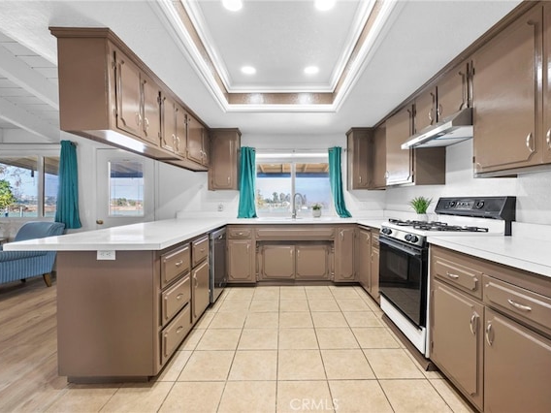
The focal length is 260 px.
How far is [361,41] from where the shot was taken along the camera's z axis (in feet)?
6.64

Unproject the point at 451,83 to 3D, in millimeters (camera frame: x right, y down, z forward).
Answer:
(1422, -990, 2034)

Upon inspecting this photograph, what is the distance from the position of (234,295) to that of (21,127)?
13.7 feet

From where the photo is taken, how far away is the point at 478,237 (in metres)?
1.70

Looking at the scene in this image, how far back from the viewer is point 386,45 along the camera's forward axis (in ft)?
5.88

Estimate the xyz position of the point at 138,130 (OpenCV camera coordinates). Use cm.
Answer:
(-109, -61, 208)

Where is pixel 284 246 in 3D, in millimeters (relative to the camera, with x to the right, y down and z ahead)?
(134, 568, 3619)

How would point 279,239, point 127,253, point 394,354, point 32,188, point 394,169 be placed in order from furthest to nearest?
1. point 32,188
2. point 279,239
3. point 394,169
4. point 394,354
5. point 127,253

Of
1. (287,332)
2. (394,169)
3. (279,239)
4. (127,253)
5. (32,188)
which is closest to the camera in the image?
(127,253)

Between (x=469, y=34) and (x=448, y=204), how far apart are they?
4.64ft

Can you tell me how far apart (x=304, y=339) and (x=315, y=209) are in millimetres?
2217

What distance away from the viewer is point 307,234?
3.59 metres

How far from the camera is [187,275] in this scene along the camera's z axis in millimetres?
2225

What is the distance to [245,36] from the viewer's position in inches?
86.2

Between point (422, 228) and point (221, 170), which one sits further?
point (221, 170)

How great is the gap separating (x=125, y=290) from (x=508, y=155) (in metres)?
2.53

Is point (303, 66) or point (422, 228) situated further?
point (303, 66)

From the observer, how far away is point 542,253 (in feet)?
3.87

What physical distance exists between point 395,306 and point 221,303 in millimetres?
1895

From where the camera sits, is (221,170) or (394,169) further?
(221,170)

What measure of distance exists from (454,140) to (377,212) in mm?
1970

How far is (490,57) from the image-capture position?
164 cm

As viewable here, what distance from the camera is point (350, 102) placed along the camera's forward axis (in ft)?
9.25
